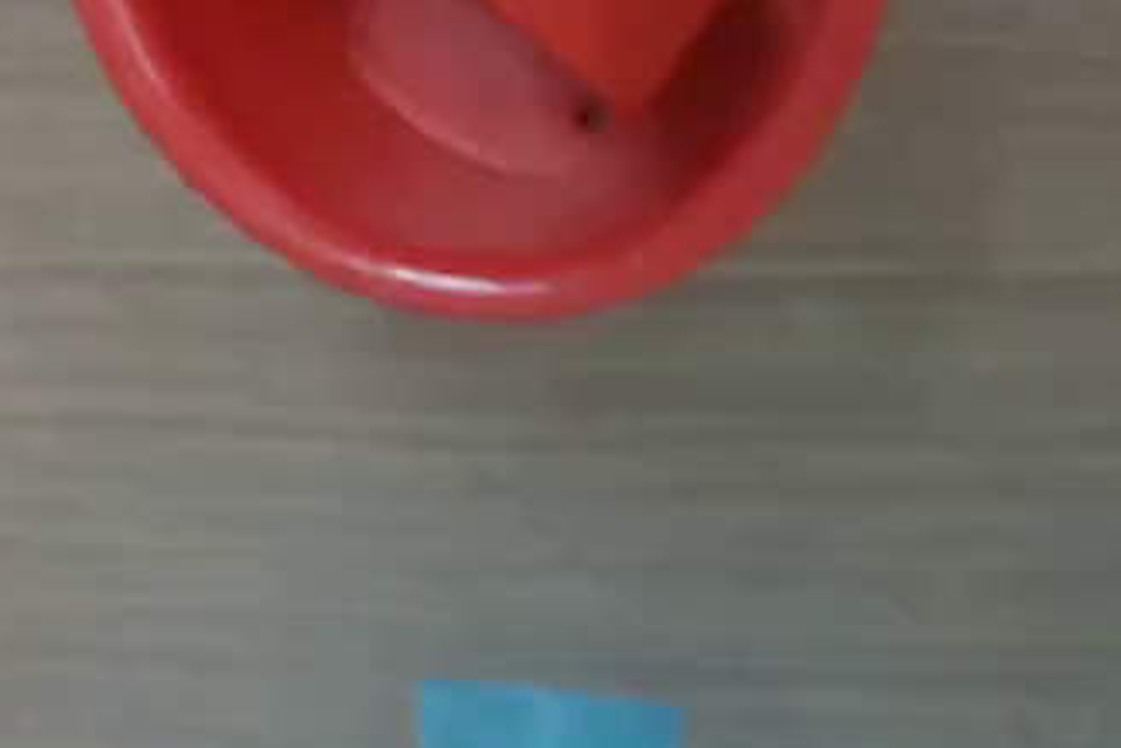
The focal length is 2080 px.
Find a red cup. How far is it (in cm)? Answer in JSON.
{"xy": [346, 66], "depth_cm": 30.2}
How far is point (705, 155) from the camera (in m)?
0.274
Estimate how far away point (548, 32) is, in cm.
27.6
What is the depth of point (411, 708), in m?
0.347
